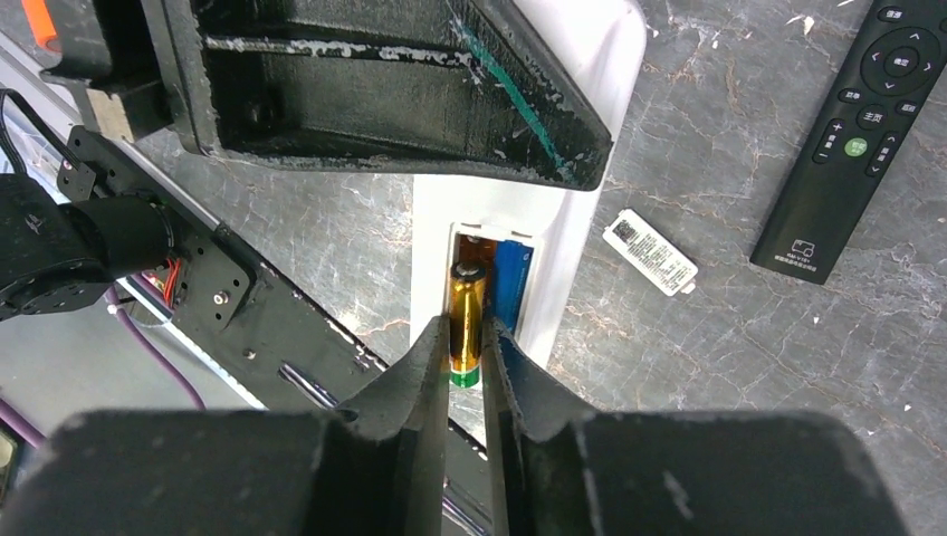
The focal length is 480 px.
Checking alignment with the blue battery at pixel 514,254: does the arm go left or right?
Right
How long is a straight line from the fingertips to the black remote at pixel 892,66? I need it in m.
About 0.241 m
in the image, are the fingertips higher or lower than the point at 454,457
Higher
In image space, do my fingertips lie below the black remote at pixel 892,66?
Yes
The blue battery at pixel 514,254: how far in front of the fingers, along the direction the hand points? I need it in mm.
About 5 mm
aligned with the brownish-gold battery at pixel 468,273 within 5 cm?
Yes
